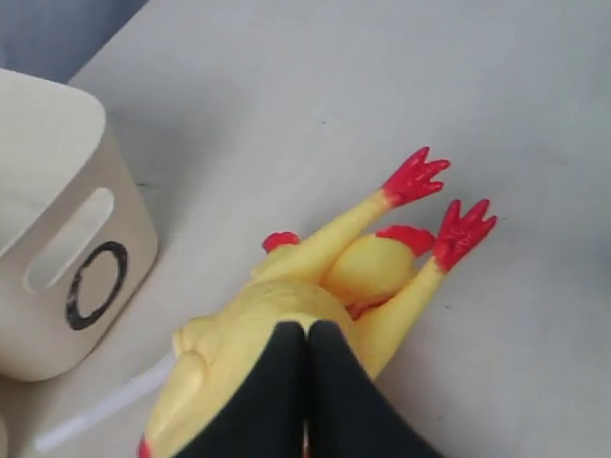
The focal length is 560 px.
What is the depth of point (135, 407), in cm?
39.6
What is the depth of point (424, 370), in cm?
38.3
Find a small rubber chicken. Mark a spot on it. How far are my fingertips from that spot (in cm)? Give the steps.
Where the fingertips would meet: at (310, 359), depth ≈ 12.0 cm
Small rubber chicken: at (338, 275), depth ≈ 31.2 cm
Ahead = object depth − fingertip depth = 31.2 − 12.0 = 19.2 cm
Right of the fingertips ≈ 1.9 cm
Down from the fingertips ≈ 0.5 cm
Distance = √(ahead² + right² + down²) = √(19.2² + 1.9² + 0.5²) = 19.3 cm
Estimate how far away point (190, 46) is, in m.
0.678
